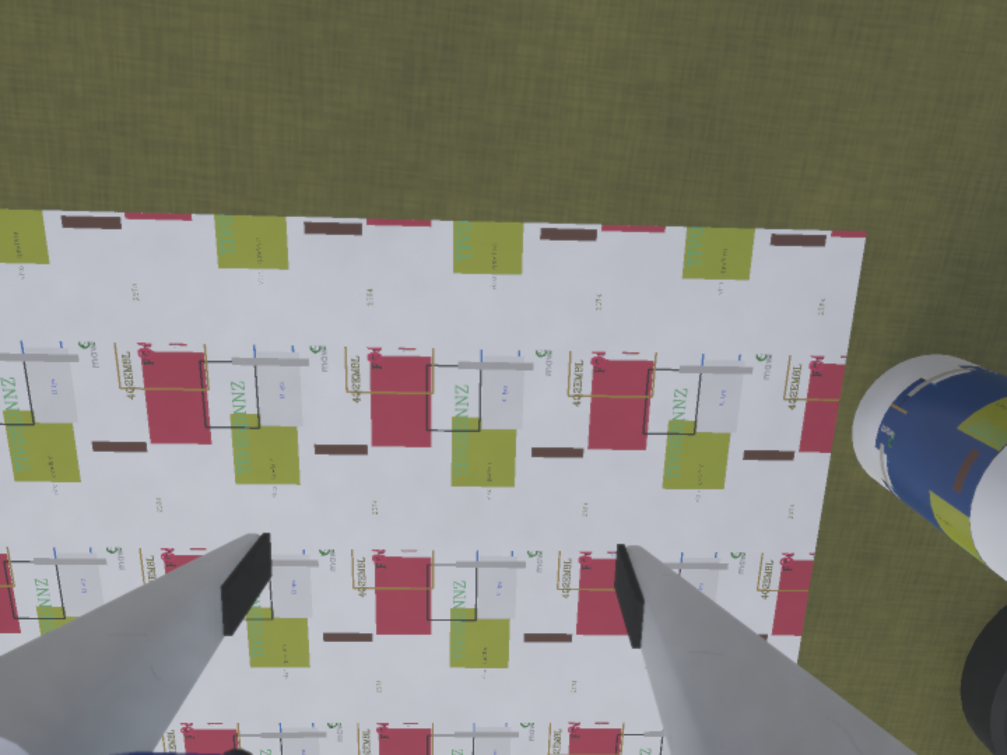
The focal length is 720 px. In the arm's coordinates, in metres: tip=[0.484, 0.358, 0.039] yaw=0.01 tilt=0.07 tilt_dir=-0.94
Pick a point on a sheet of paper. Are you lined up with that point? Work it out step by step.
Sheet of paper: at (417, 456)
Spot straight below the gripper: (453, 446)
Gap right in the image ≈ -0.012 m
Gap up in the image ≈ -0.004 m
Image right, in the arm's axes = (cos(yaw), sin(yaw)) = (cos(0.01), sin(0.01)) = (1.000, 0.010)
Image up, in the arm's axes = (-sin(yaw), cos(yaw)) = (-0.010, 1.000)
Move = gap right * image right + gap up * image up = -0.012 * (1.000, 0.010) + (-0.004) * (-0.010, 1.000) = (-0.012, -0.004) m
New position = tip + move = (0.484, 0.358) + (-0.012, -0.004) = (0.472, 0.354) m
Distance to move = sqrt((-0.012)^2 + (-0.004)^2) = 0.013 m
Lined up (within 0.02 m)? 0.013 < 0.02, so yes
